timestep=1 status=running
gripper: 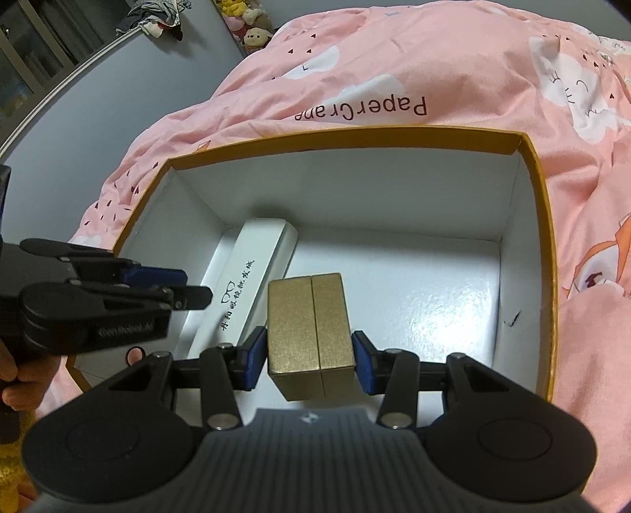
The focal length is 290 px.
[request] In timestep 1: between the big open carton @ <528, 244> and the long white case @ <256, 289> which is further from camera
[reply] The long white case
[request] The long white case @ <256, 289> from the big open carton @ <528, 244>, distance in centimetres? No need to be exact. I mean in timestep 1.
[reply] 21 centimeters
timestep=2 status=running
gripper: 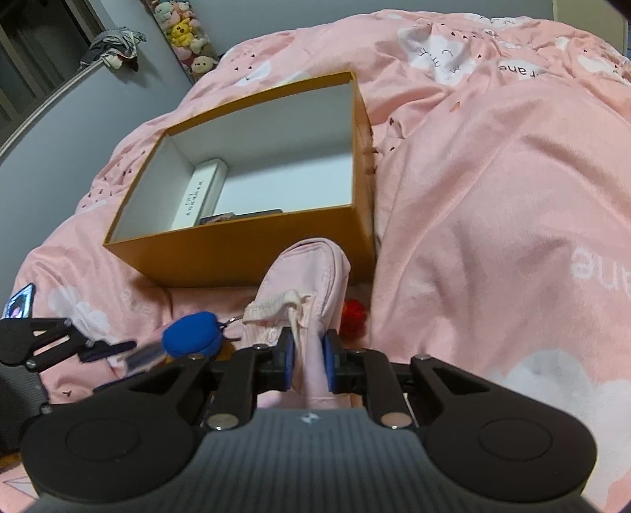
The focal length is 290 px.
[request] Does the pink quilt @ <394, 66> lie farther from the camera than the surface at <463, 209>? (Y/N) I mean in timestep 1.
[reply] Y
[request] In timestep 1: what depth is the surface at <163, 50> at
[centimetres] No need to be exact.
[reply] 112 centimeters
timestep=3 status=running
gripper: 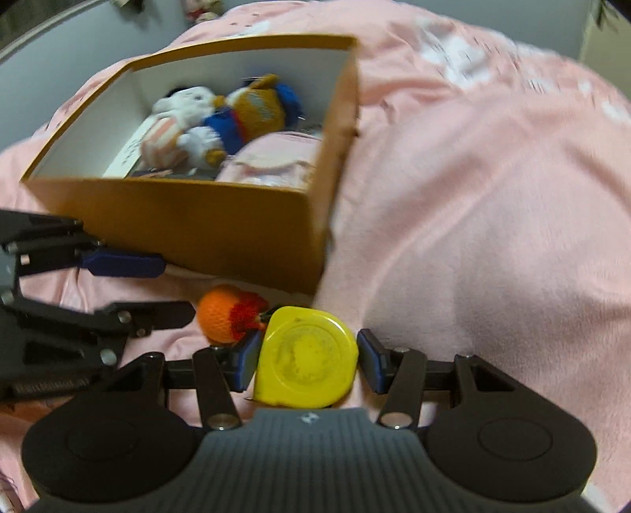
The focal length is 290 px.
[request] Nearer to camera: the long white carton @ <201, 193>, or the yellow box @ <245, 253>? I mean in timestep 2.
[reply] The yellow box
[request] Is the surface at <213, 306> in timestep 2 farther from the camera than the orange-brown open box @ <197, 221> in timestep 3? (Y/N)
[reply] Y
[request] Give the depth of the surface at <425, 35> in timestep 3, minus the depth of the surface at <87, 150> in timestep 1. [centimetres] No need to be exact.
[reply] -59 centimeters
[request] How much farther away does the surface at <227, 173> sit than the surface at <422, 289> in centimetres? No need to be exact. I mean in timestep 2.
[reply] 25 centimeters
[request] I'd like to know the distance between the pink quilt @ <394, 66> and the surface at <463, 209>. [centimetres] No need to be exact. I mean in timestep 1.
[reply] 22 centimeters
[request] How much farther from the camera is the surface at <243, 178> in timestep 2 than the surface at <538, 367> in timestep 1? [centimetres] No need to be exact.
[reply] 34 centimeters
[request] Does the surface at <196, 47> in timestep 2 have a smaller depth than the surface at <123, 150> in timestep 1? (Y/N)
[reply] N
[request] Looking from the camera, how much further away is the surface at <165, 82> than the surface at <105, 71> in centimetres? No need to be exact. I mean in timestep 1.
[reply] 32 centimeters
